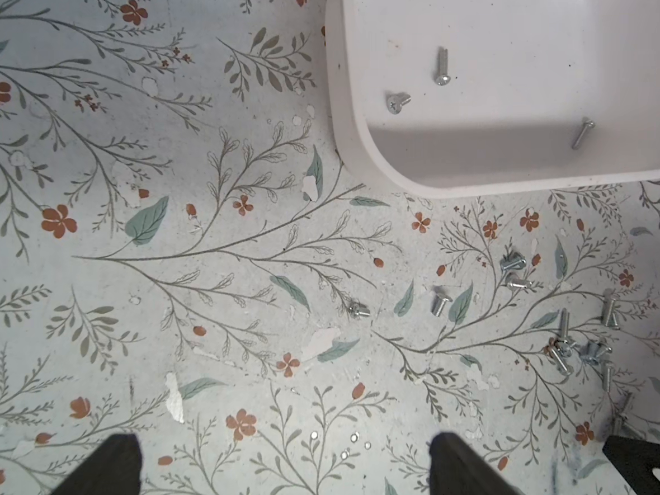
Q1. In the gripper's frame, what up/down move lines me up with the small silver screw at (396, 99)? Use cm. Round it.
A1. up 5 cm

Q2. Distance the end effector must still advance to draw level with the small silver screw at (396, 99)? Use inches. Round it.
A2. 8 in

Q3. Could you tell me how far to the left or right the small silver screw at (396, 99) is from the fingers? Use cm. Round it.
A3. right 7 cm

